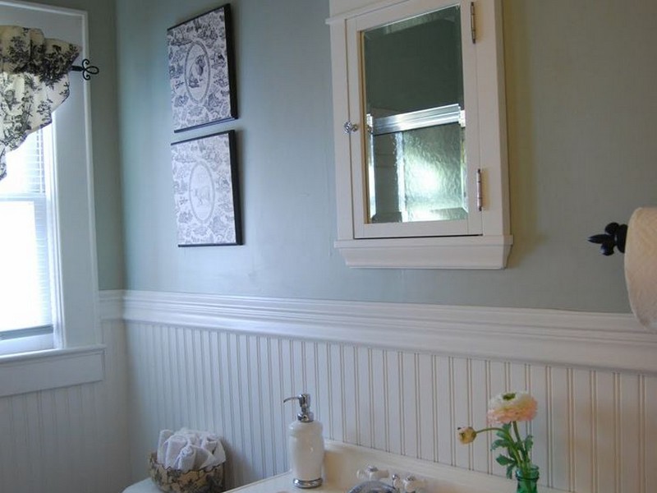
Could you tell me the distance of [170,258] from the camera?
2.29m

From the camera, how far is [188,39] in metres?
2.15

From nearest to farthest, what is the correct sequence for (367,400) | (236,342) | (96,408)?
(367,400) < (236,342) < (96,408)

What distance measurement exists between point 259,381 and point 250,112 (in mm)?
745

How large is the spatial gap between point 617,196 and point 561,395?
38cm

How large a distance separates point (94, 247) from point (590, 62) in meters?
1.74

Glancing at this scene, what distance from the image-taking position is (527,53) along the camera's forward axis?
4.42 feet

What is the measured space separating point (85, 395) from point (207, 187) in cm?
88

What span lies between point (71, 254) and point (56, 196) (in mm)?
194

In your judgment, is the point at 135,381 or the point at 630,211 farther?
the point at 135,381

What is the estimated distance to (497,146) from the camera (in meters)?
1.37

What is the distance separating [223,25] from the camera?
2.01 meters

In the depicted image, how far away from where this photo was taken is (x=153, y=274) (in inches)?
93.4

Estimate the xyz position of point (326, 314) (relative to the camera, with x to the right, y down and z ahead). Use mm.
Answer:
(-5, 167, 1761)

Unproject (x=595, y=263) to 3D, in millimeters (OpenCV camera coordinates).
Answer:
(476, 30, 1273)

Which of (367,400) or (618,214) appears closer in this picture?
(618,214)

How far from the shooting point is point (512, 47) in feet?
4.49

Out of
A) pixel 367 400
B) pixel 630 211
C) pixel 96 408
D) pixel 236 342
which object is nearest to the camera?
pixel 630 211

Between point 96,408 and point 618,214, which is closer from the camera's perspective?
point 618,214

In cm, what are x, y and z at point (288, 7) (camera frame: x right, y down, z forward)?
(-10, -62, 185)

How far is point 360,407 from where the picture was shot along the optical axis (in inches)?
66.7

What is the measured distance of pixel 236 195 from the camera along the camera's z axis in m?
2.01

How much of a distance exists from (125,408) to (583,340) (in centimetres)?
174
